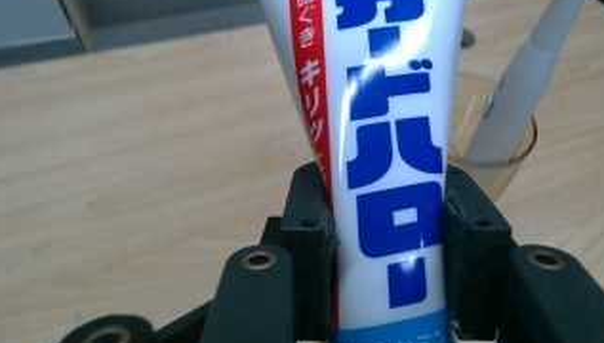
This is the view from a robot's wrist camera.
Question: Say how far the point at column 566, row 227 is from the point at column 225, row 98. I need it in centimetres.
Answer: 30.2

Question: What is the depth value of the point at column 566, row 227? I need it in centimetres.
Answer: 29.9

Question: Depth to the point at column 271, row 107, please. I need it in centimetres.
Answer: 37.4

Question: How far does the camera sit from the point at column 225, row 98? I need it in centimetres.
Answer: 38.0

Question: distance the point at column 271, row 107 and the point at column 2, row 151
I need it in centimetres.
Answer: 21.1

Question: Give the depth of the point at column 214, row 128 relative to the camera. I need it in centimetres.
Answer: 35.6

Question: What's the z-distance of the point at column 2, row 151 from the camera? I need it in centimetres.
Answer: 33.6

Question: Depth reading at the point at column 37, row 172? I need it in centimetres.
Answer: 32.4

